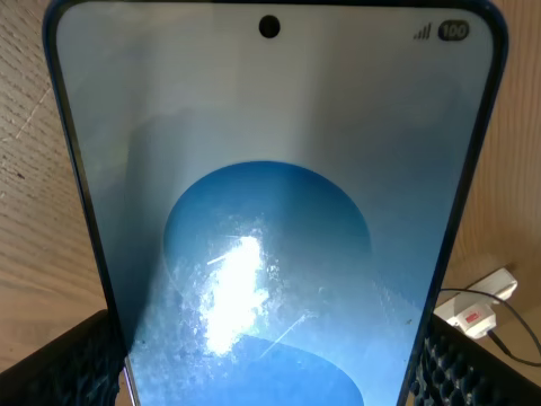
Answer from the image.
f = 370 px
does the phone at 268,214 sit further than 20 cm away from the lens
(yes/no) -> No
